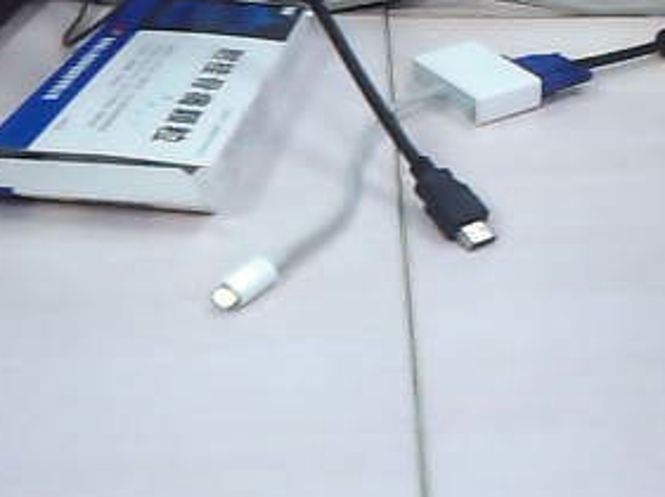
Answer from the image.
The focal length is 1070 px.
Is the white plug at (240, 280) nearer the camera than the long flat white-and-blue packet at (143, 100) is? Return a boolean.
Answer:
True
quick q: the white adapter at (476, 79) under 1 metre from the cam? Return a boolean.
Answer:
True
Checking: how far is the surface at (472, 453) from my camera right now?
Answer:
0.315 metres
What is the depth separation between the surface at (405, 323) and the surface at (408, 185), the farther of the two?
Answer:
0.079 metres
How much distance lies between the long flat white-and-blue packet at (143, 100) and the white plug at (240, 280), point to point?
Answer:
0.125 metres
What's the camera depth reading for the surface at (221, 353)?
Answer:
0.356 metres
